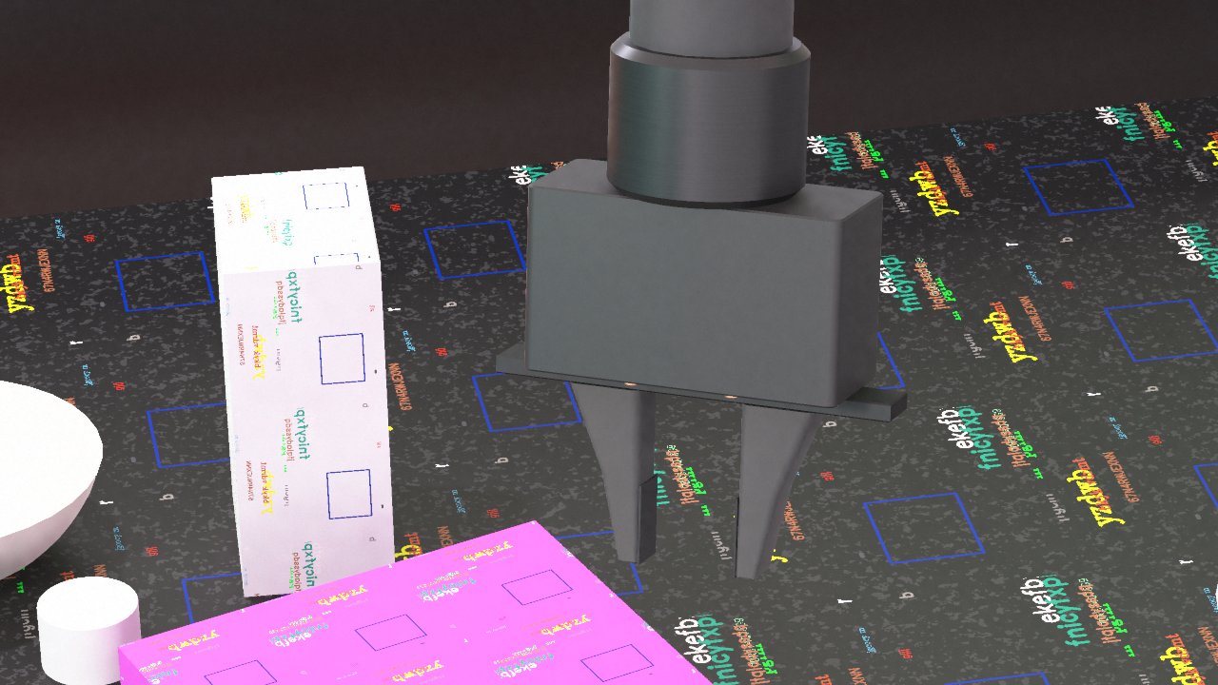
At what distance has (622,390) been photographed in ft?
5.277

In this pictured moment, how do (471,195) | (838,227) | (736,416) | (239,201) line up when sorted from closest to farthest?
(838,227), (239,201), (736,416), (471,195)

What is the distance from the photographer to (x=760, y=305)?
5.150ft

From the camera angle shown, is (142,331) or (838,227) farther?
(142,331)

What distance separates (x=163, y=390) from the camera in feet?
7.642

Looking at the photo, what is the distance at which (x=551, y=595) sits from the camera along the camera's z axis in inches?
81.02

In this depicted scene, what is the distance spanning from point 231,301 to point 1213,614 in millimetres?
438

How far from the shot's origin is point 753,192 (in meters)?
1.563

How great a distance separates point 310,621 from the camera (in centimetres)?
204.4

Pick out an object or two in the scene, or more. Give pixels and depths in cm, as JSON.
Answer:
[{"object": "cylinder", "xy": [87, 629], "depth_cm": 209.3}]

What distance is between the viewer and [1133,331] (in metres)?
2.359

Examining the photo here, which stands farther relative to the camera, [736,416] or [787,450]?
[736,416]

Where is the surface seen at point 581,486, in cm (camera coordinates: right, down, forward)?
(-1.2, 6.4, 224.4)

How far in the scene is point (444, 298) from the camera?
240.3cm

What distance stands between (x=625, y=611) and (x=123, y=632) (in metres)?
0.218

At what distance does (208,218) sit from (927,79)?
1.384 feet

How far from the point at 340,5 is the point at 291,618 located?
61.5 centimetres

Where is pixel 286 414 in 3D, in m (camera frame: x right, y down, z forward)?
(-0.136, 0.030, 2.125)
